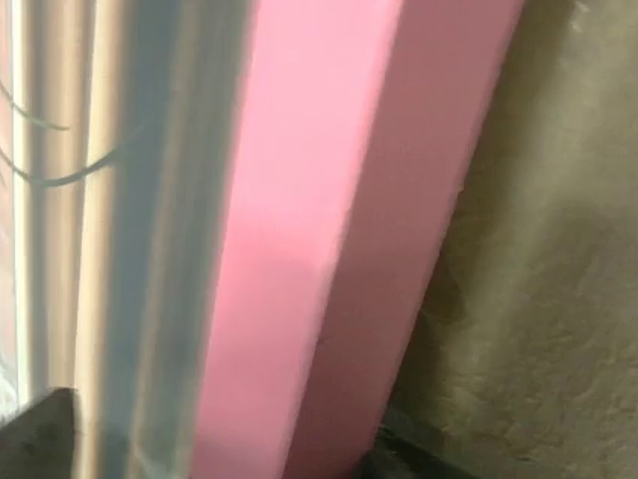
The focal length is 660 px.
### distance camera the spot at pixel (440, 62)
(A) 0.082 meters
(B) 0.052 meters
A

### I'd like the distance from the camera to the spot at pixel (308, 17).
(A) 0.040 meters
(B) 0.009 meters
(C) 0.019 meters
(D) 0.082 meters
D

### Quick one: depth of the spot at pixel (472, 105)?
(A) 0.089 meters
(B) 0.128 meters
A

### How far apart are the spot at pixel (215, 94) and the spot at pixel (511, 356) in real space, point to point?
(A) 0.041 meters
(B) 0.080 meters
B

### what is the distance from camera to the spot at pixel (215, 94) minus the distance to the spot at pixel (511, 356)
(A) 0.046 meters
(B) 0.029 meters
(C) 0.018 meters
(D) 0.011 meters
B

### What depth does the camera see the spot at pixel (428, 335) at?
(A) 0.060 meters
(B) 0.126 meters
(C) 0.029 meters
B

